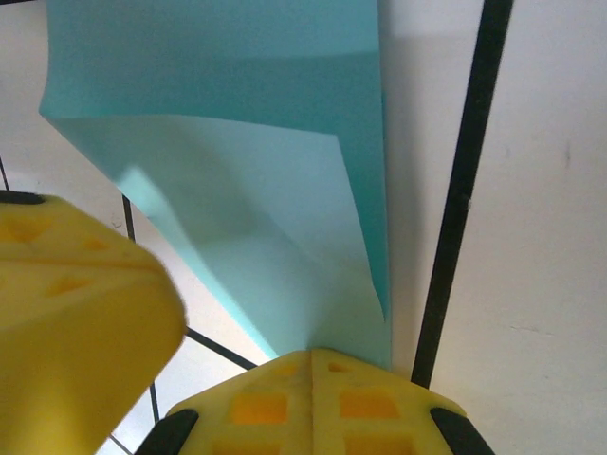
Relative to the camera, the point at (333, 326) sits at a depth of 8.5 centimeters.
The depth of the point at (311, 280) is 8.4 centimeters.
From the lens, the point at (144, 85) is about 9.4 centimeters away.
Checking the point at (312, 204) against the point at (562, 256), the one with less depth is the point at (562, 256).
